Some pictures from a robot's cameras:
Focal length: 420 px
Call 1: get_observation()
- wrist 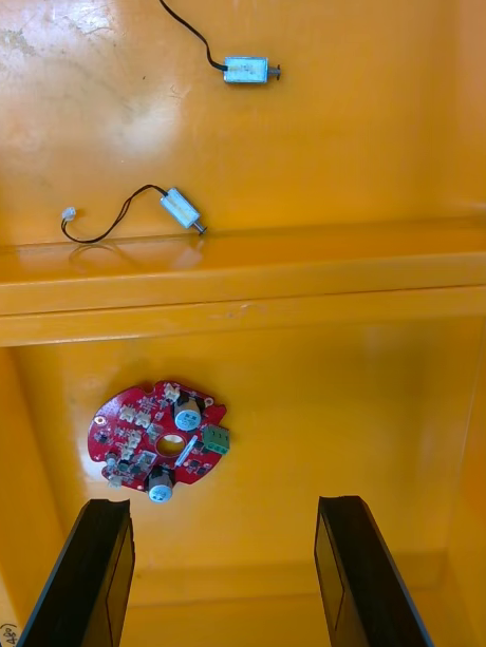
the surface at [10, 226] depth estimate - 229 millimetres.
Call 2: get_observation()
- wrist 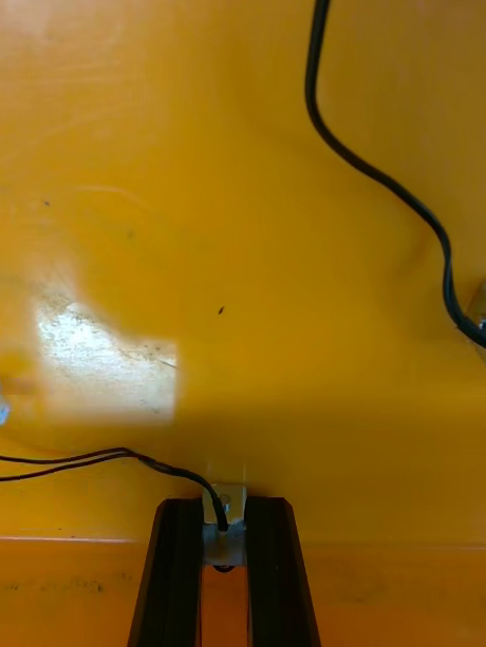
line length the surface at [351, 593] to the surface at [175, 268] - 99 millimetres.
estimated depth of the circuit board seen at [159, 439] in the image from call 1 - 271 millimetres.
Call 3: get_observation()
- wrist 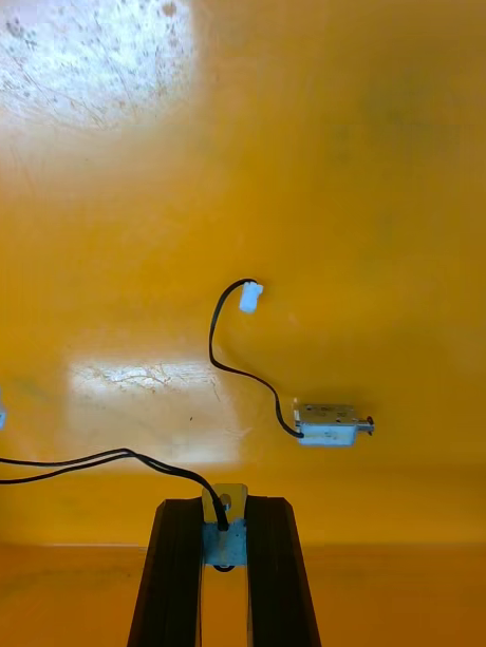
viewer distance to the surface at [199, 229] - 125 millimetres.
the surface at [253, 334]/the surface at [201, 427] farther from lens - The surface at [201, 427].
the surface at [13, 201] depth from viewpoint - 121 millimetres.
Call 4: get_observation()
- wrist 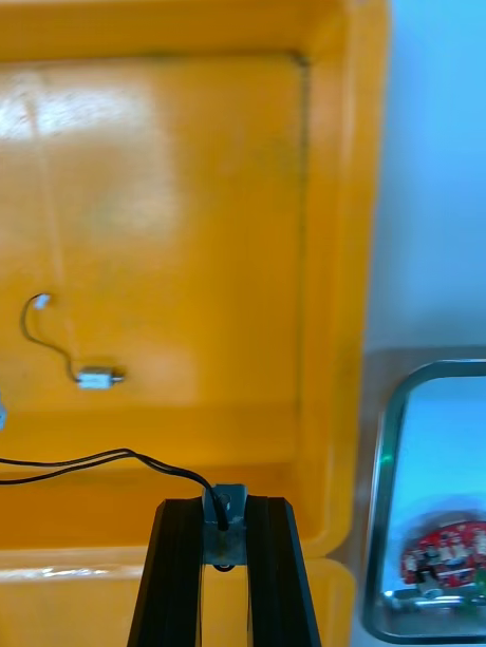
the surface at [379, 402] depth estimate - 299 millimetres.
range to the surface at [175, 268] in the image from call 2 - 65 millimetres.
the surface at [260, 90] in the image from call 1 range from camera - 211 millimetres.
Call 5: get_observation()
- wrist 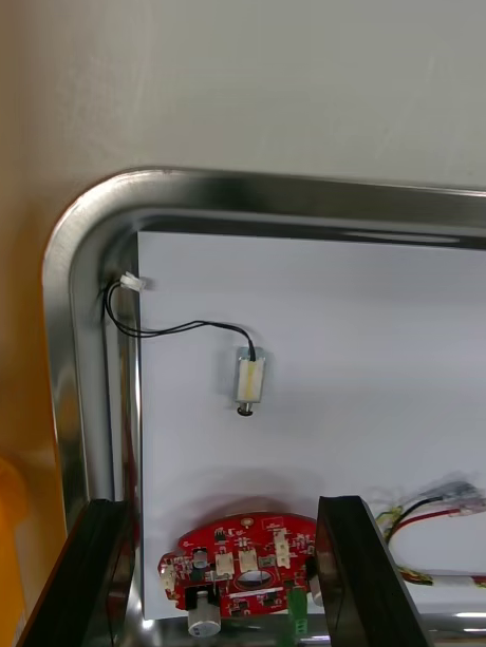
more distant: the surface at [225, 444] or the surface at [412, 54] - The surface at [225, 444].
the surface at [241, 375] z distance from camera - 167 millimetres.
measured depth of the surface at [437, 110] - 149 millimetres.
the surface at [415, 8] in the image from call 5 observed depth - 137 millimetres.
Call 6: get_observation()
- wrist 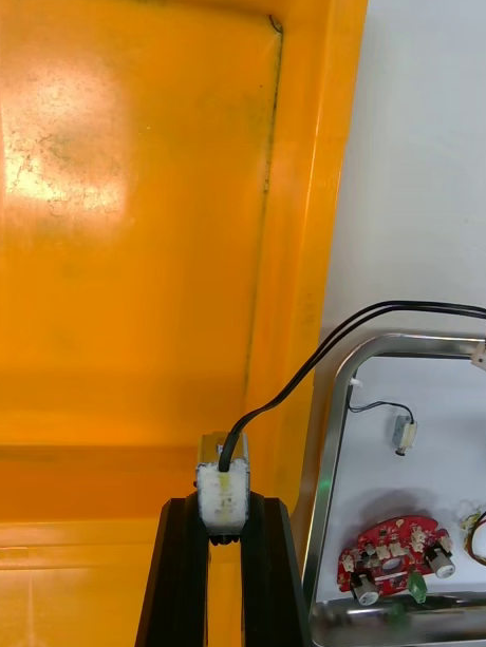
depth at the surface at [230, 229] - 255 millimetres.
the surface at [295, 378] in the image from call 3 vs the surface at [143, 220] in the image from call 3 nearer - The surface at [143, 220] in the image from call 3.
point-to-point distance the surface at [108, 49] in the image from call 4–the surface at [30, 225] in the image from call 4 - 108 millimetres.
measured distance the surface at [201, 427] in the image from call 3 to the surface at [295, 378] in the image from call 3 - 43 millimetres.
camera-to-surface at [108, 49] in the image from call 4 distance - 210 millimetres.
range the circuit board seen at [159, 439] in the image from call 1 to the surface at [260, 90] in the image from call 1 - 215 millimetres.
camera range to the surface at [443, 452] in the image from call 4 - 314 millimetres.
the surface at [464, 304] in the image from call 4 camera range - 276 millimetres.
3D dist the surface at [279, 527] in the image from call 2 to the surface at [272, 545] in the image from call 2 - 5 millimetres.
